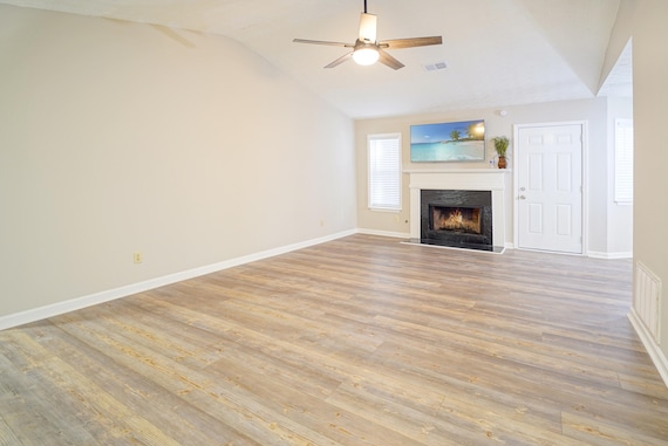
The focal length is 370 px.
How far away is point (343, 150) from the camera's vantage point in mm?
7790

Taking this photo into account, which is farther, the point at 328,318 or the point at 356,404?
the point at 328,318

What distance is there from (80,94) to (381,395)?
394cm

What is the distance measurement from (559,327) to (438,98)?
179 inches

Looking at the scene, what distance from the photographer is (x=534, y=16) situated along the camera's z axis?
4.03m

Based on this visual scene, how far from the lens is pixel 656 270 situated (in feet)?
8.13

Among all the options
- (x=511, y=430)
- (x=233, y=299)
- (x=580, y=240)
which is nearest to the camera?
(x=511, y=430)

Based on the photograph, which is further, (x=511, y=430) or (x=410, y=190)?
(x=410, y=190)

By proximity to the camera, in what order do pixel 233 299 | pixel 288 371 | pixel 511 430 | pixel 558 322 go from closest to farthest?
1. pixel 511 430
2. pixel 288 371
3. pixel 558 322
4. pixel 233 299

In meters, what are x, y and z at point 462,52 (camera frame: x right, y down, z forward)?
(1.69, -2.25, 4.89)

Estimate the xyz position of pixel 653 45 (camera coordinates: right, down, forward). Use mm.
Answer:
(2166, -1206, 2509)

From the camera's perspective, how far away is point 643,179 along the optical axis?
110 inches

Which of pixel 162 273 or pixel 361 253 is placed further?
pixel 361 253

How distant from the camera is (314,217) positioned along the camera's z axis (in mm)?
7007

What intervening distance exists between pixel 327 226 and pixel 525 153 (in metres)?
3.77

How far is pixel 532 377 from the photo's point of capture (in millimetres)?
2292

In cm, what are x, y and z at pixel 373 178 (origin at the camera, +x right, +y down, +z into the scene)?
(86, -97, 811)

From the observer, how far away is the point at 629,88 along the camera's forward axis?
5.19 m

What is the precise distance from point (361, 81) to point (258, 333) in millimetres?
4621

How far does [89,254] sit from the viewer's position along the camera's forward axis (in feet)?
12.5

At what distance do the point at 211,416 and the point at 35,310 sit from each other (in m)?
2.57

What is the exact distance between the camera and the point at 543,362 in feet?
8.12

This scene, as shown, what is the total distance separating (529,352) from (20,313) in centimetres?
430
